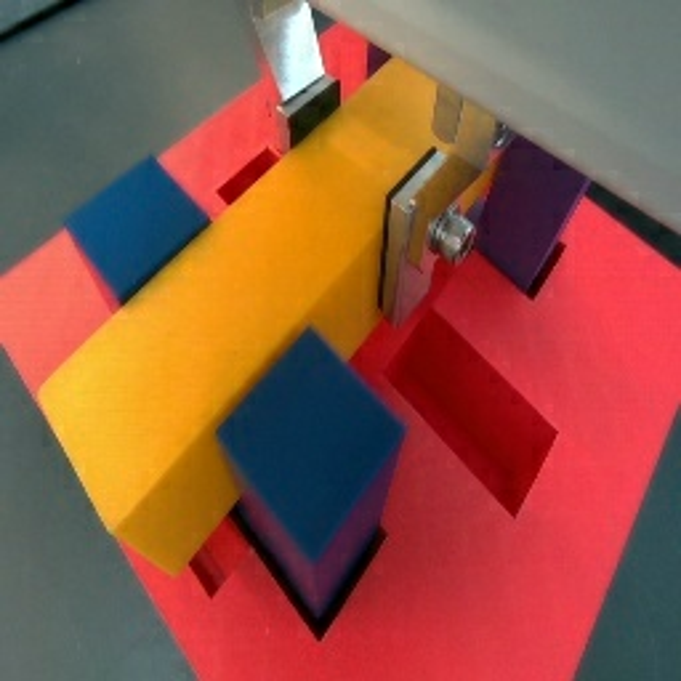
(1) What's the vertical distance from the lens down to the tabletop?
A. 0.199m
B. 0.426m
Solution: A
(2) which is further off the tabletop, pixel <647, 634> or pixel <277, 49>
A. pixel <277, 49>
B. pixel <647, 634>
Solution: A
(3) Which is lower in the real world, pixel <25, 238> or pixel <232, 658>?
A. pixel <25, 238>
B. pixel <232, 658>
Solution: A
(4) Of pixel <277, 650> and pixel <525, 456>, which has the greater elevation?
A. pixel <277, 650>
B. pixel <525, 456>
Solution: A
